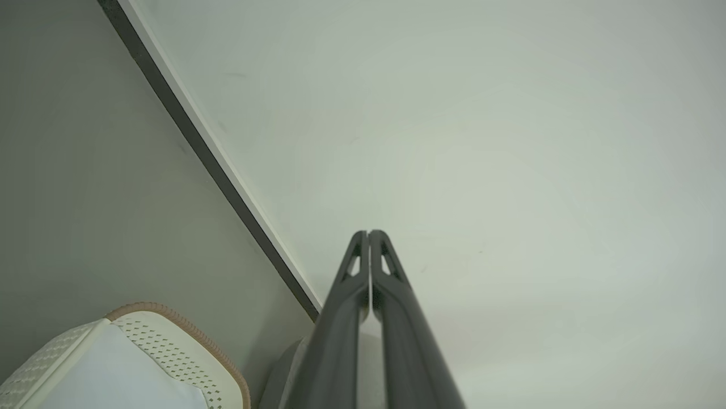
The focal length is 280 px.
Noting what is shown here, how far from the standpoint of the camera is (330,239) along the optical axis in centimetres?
78.5

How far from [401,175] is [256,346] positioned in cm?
58.1

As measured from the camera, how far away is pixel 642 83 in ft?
1.67

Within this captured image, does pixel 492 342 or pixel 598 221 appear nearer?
pixel 598 221

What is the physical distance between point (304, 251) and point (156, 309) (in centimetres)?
47.9

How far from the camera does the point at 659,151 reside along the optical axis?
1.885 ft

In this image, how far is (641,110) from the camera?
0.54 metres

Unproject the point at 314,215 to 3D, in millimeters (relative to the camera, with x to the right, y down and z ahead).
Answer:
(-134, -6, 745)

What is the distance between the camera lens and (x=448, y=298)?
2.881 ft

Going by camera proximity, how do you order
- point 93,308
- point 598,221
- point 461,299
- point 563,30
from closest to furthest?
point 93,308 → point 563,30 → point 598,221 → point 461,299

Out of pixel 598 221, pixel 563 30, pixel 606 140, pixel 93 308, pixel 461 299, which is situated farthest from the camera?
pixel 461 299

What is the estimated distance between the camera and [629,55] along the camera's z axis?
48.7 centimetres

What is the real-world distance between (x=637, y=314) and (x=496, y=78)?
3.012 feet

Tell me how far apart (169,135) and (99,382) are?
493 mm

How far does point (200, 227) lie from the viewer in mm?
637

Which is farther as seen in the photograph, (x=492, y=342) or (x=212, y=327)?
(x=492, y=342)

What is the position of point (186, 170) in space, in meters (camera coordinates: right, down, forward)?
(-0.416, -0.111, 0.636)

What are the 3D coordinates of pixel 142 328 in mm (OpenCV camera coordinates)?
(-313, 156, 374)

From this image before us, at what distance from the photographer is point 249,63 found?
1.796 feet

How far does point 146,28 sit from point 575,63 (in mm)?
838

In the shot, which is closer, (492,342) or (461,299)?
(461,299)

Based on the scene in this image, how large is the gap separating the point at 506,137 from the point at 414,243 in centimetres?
34.9

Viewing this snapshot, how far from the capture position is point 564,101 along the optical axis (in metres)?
0.54
